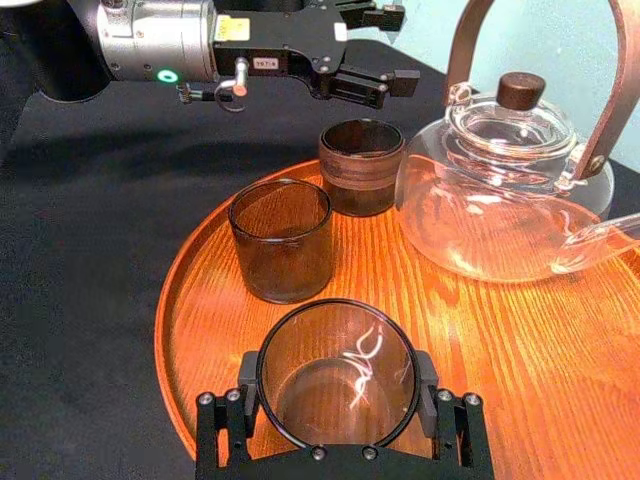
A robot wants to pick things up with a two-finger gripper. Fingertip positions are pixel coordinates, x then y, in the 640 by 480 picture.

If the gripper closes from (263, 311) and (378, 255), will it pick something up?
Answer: No

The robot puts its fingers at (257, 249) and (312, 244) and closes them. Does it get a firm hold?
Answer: No

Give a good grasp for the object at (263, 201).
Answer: [[219, 250], [347, 232]]

